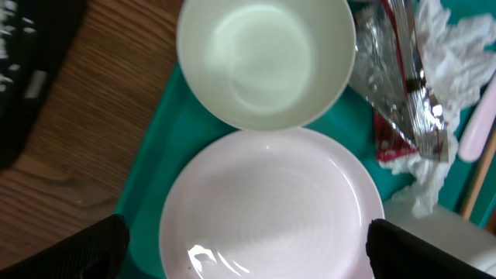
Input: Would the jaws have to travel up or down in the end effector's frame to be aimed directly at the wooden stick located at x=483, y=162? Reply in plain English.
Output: For pointing at the wooden stick located at x=483, y=162, the required vertical shift in the gripper's frame is down.
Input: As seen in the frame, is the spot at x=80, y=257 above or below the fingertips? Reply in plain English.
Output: The spot at x=80, y=257 appears below the fingertips in the frame.
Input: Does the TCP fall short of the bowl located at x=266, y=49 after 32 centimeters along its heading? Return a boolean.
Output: false
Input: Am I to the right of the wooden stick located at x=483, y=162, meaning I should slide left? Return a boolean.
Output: false
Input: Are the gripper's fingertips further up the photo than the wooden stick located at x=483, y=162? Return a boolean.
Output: False.
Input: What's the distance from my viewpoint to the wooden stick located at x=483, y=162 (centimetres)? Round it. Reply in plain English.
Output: The depth of the wooden stick located at x=483, y=162 is 23 centimeters.
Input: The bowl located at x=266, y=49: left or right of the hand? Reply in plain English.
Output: Compared with the jaws, the bowl located at x=266, y=49 is off to the right.
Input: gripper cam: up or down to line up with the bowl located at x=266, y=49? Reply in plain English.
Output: Seen from the hand camera, aiming at the bowl located at x=266, y=49 calls for a shift up.
